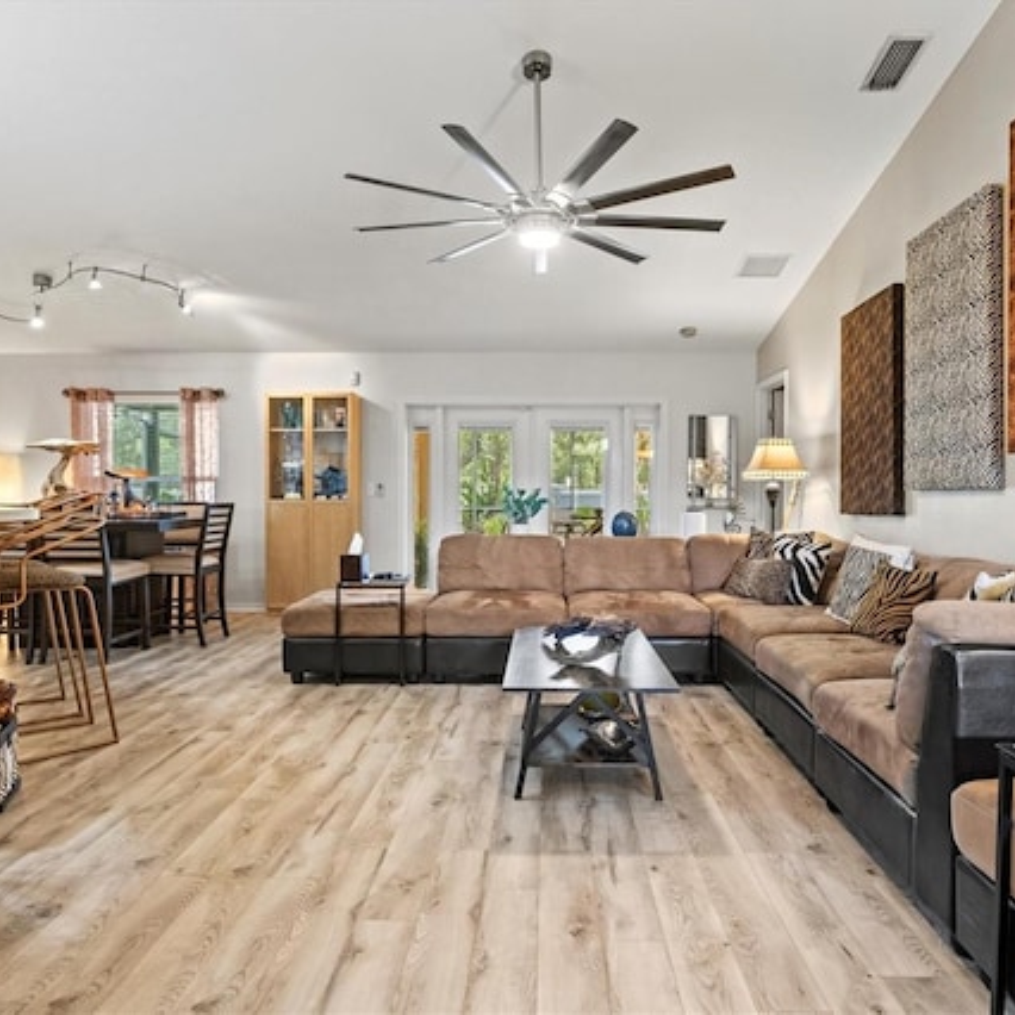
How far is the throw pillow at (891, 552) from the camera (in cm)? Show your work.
Endpoints: (849, 545), (915, 559)
Real size ≈ 32.9 cm
Size in the image = √((915 - 849)² + (559 - 545)²) = 67 px
Focal length ≈ 790 px
Distance = focal length × real size / size in the image = 790 × 32.9 / 67 = 387.9 cm
